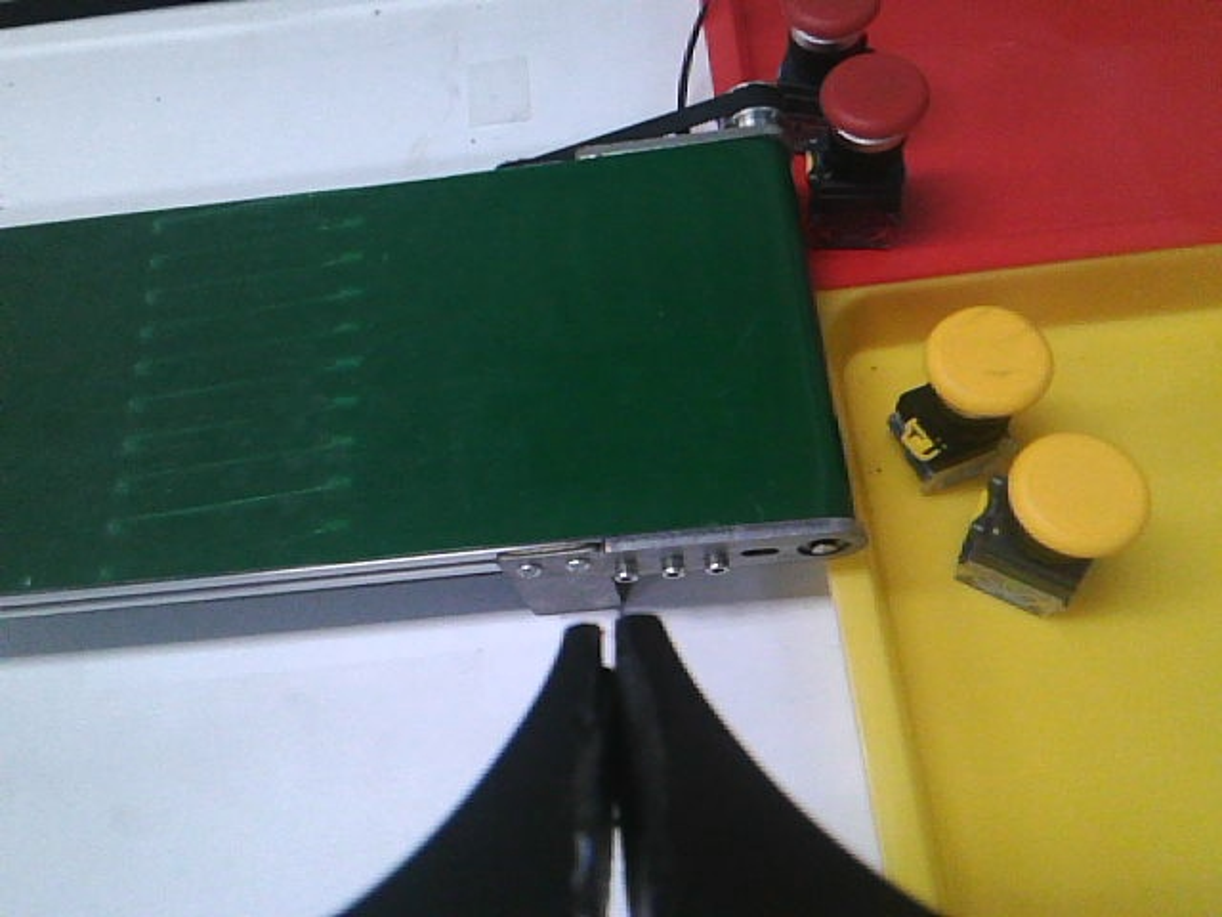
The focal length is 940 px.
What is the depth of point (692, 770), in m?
0.079
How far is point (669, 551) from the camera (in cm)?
28.8
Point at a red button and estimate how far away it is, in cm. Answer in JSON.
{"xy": [875, 94], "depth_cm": 33.4}
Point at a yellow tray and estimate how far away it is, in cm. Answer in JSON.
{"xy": [1045, 749], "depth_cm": 31.3}
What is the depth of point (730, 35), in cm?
41.8
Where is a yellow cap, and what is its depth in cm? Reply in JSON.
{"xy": [1079, 497], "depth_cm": 27.0}
